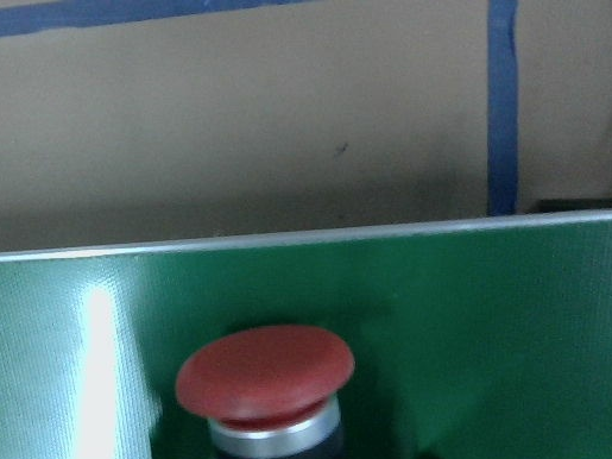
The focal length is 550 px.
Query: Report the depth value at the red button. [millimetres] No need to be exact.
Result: It's 119 mm away.
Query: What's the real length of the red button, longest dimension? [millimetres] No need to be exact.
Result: Looks like 41 mm.
